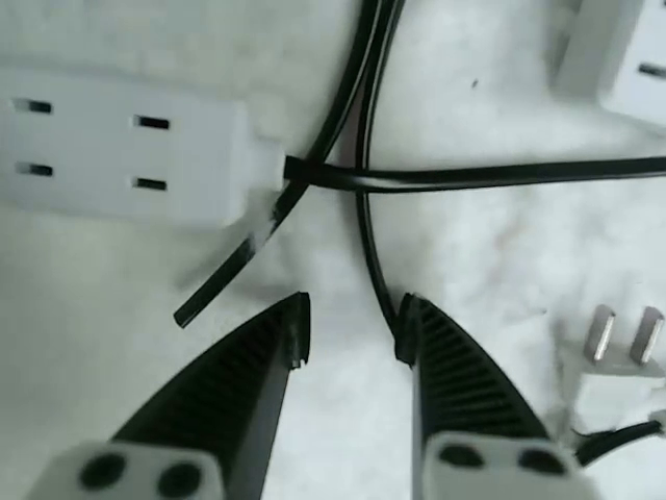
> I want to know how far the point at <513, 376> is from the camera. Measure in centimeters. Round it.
13 centimeters
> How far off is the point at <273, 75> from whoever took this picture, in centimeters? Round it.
11 centimeters
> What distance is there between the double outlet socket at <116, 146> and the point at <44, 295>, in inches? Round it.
2 inches
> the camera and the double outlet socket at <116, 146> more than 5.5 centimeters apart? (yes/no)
yes
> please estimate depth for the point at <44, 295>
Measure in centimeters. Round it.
12 centimeters
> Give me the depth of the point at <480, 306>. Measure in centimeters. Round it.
13 centimeters
